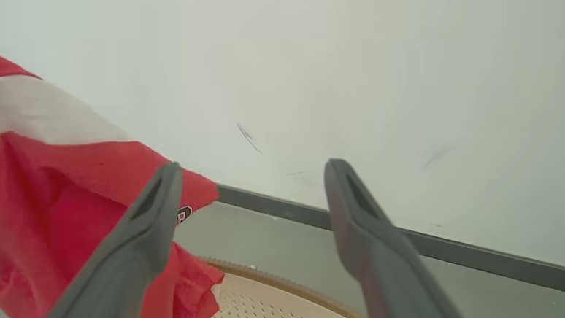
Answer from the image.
- Estimate how far from the lens the spot at pixel (x=113, y=14) is. Round it. Say it as you would aloud.
- forty-nine centimetres
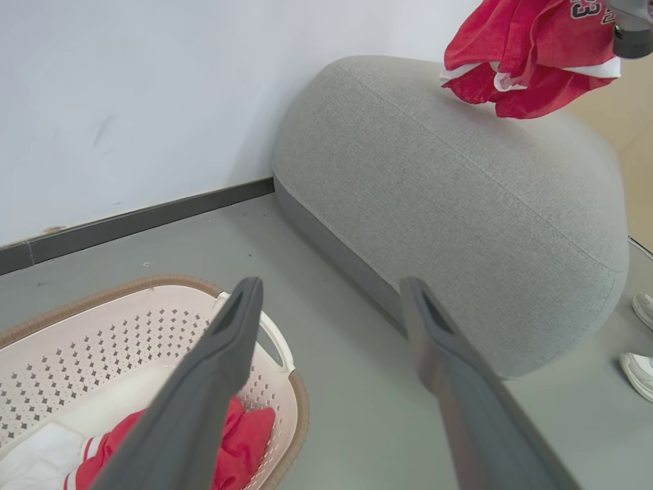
- Estimate how far from the lens the spot at pixel (x=393, y=220) is. Round it. Say it as you would aloud.
- fifty-two centimetres
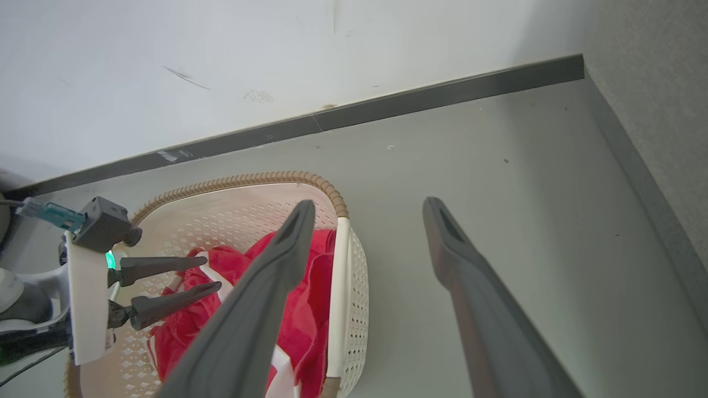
- Estimate how far from the lens the dark baseboard at (x=442, y=99) is. Round it. Say it as you would aloud.
- forty-four centimetres
